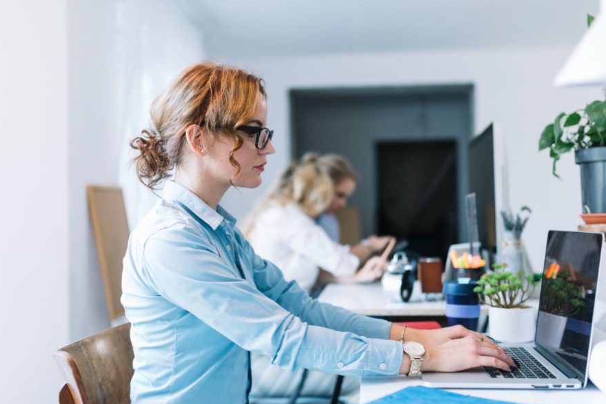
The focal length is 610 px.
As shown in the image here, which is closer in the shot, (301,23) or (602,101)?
(602,101)

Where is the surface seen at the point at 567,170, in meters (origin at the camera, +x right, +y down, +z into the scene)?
(2.28, -0.27, 5.28)

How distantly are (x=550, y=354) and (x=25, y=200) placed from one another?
76.7 inches

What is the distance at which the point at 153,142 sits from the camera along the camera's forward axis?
140cm

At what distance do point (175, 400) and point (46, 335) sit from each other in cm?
143

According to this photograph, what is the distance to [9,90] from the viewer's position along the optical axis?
233 cm

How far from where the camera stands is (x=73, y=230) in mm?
2522

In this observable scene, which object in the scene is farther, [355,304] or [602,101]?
[355,304]

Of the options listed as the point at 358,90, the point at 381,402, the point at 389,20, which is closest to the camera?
the point at 381,402

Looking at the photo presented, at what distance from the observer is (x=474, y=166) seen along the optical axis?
2.54 m

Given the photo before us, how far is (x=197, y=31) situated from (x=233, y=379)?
170 inches

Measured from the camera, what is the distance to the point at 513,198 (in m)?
5.87

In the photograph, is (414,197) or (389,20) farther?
(414,197)

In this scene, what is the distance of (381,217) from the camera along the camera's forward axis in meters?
8.34

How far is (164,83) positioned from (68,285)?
6.67 feet

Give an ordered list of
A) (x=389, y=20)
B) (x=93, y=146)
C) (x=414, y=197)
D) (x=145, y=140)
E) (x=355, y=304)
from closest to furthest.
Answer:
1. (x=145, y=140)
2. (x=355, y=304)
3. (x=93, y=146)
4. (x=389, y=20)
5. (x=414, y=197)

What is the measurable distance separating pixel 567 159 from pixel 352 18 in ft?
6.99

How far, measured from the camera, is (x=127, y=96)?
328 cm

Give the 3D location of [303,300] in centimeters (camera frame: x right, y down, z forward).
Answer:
(0, 25, 156)

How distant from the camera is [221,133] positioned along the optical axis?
132 centimetres

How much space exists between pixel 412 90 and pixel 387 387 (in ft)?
17.9

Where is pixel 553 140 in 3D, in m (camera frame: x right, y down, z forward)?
(0.66, -0.16, 1.62)

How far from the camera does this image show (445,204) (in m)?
8.38
